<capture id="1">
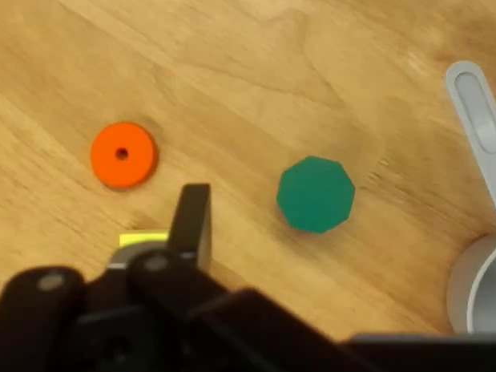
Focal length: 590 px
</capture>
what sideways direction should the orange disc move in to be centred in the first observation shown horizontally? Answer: right
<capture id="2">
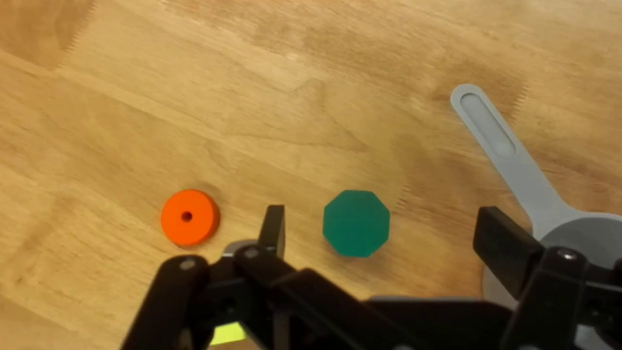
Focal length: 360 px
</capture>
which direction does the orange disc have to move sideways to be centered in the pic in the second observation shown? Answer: right
